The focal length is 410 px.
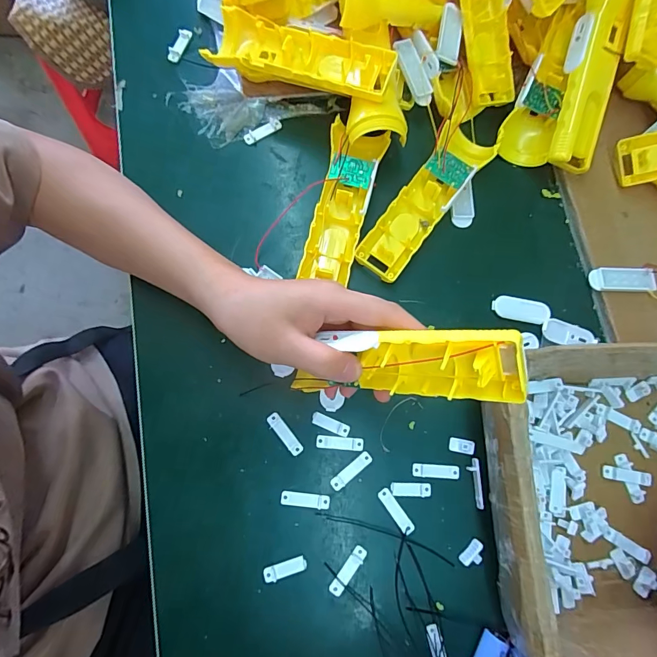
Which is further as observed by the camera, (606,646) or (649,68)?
(649,68)

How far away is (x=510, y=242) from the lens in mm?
371

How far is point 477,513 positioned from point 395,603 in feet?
0.29

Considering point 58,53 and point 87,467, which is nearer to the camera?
point 87,467

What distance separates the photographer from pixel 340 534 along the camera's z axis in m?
0.32

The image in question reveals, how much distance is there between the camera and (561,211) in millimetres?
376

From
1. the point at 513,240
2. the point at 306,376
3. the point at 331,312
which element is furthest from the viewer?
the point at 513,240

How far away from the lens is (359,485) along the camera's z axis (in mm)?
324

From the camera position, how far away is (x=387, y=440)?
0.33 metres

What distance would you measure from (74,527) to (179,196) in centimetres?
29.1

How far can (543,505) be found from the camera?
1.007ft

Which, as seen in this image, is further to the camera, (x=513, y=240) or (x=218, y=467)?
(x=513, y=240)

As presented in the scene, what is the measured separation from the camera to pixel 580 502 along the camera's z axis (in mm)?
311

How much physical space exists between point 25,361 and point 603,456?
19.93 inches

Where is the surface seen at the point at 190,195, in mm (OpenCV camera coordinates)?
(-122, -118, 369)

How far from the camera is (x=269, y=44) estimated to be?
35.4cm

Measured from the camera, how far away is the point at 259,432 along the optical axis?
1.083ft

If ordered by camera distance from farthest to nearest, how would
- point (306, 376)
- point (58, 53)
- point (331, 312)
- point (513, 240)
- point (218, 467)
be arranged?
point (58, 53)
point (513, 240)
point (218, 467)
point (306, 376)
point (331, 312)

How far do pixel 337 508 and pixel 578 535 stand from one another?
0.596 feet

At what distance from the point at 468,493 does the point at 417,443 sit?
5.4 centimetres

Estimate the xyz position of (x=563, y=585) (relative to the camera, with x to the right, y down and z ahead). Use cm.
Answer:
(16.7, 18.3, 29.2)

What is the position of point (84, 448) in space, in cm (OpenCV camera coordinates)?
(-21.6, 10.7, 37.7)

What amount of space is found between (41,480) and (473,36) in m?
0.53
